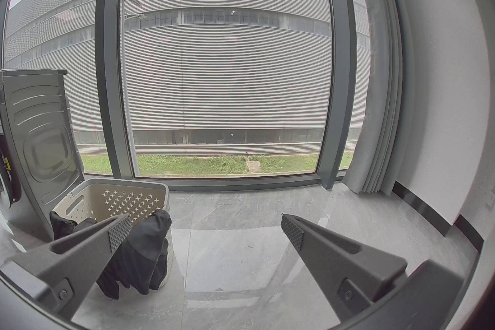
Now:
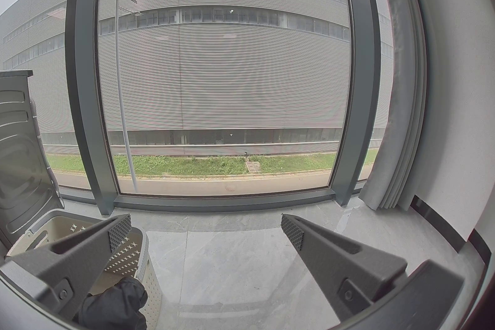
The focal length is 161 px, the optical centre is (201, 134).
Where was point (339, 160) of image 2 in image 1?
[323, 150]
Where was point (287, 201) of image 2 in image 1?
[277, 183]
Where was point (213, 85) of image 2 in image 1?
[214, 85]
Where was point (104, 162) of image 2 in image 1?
[123, 149]
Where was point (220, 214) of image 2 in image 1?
[220, 193]
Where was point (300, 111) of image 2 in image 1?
[286, 107]
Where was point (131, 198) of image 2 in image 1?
[144, 181]
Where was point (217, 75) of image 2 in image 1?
[218, 77]
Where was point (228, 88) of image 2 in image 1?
[226, 88]
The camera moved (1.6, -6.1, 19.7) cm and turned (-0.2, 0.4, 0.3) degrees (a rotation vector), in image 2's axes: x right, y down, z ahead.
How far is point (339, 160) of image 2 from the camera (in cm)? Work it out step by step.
Match in image 1: (323, 150)
Lens distortion: too large to triangulate
Depth by eye ≈ 84.5 cm
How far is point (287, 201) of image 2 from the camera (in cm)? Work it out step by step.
Match in image 1: (277, 183)
Lens distortion: too large to triangulate
Depth by eye ≈ 86.7 cm
